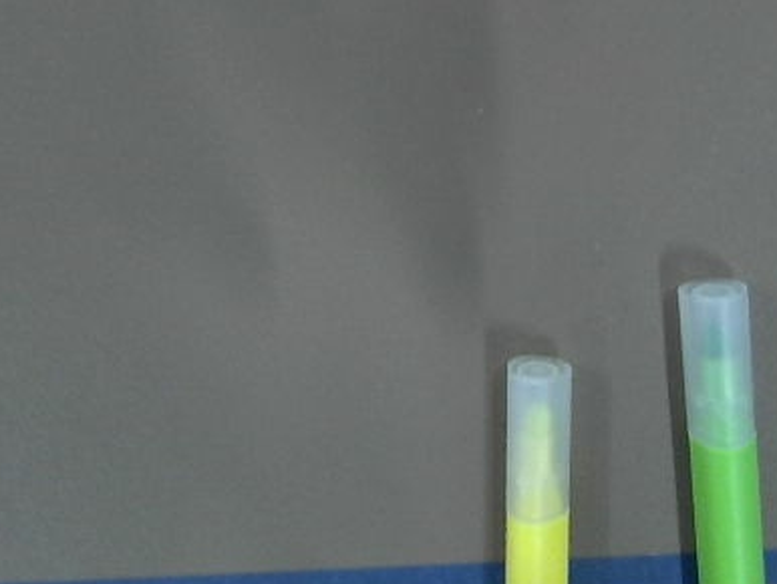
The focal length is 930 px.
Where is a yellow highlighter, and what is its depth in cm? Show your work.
Position in the image: (538, 383)
Opposite edges: (508, 498), (568, 498)
Size in the image = 568 - 508 = 60 px
Real size ≈ 1.5 cm
Depth = focal length × real size / size in the image = 930 × 1.5 / 60 = 23.2 cm
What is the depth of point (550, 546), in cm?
22.4
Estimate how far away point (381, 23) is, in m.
0.217
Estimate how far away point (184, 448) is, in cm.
23.9
